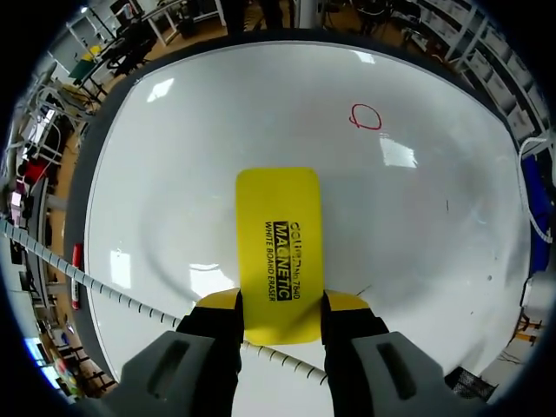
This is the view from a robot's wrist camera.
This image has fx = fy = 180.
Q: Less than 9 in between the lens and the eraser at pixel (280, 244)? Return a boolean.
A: true
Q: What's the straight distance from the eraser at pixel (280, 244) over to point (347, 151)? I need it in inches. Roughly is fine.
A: 4 in
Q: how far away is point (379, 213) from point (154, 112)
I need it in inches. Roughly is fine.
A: 11 in
